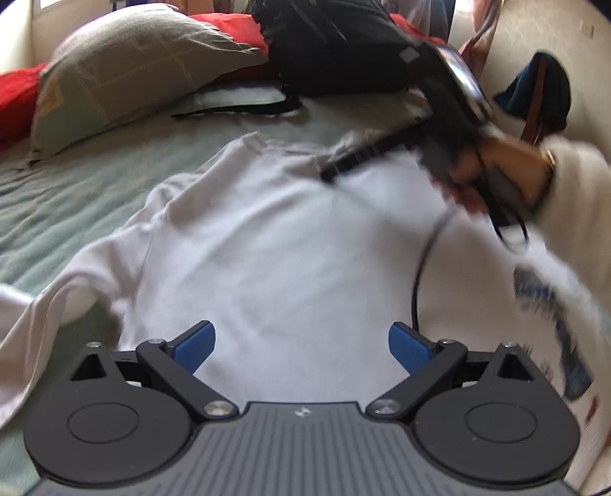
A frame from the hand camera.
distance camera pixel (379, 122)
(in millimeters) 419 millimeters
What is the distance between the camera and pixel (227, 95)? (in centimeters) 43.0 centimeters
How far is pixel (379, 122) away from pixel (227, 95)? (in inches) 10.4 inches
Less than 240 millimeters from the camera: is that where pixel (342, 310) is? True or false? true
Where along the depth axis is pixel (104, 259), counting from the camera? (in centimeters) 15.5 centimeters
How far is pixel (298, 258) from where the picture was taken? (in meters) 0.203 meters
